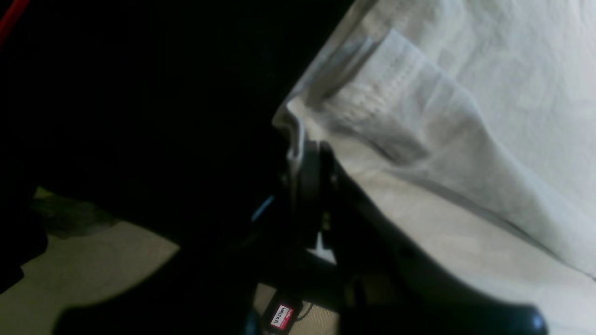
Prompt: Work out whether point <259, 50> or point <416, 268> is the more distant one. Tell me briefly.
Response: Point <259, 50>, I'd say.

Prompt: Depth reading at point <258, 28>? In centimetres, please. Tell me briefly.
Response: About 11 cm from the camera.

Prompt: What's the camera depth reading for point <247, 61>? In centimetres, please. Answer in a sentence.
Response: It's about 12 cm away.

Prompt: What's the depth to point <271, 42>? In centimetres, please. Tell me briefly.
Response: Roughly 12 cm.

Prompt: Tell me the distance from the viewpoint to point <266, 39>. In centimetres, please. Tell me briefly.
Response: Maybe 12 cm.

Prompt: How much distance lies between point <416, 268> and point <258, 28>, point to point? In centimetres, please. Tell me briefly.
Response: About 11 cm, straight-line.

